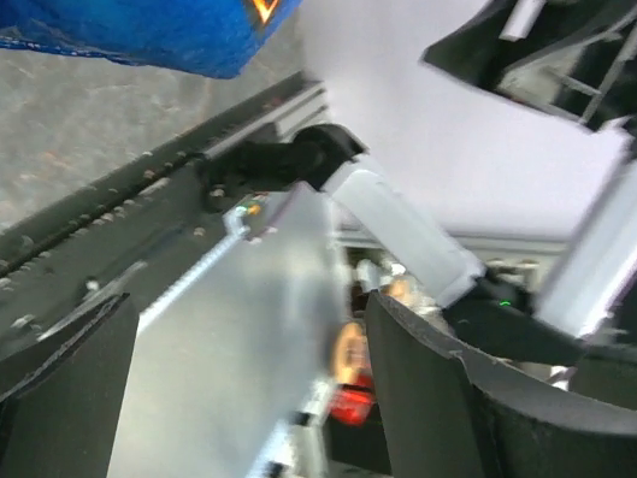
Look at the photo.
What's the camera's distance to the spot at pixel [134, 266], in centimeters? Close to 49.8 cm.
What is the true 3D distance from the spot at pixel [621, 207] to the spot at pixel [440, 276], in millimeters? Around 179 mm.
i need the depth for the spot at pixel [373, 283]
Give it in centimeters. 116.0 cm.
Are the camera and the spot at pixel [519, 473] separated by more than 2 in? yep
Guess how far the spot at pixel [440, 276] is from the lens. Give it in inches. 23.1 in from the camera.
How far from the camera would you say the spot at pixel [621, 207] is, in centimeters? Somewhere near 51.8 cm.
